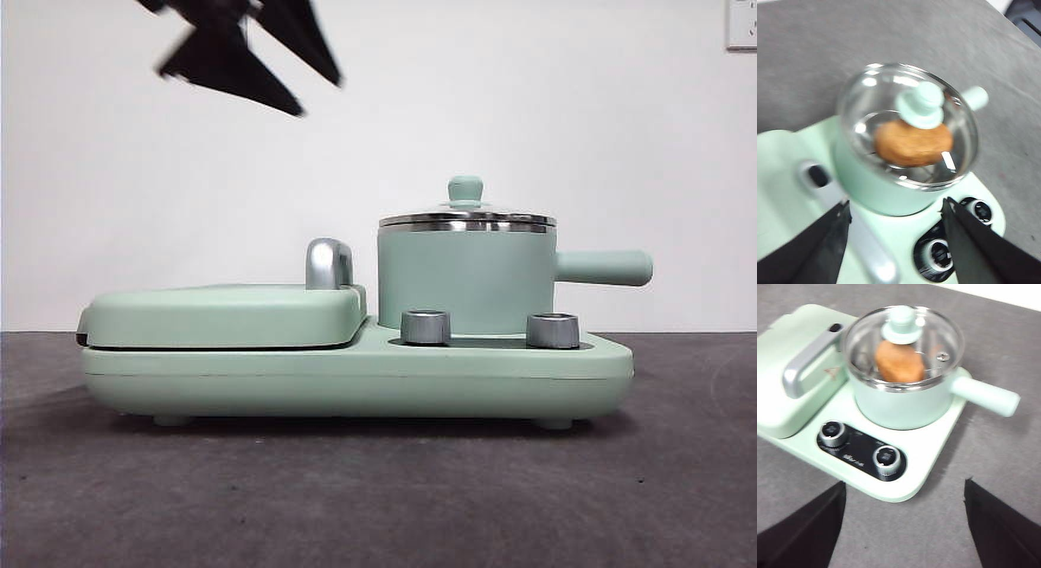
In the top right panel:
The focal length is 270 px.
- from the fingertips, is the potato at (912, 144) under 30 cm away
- Yes
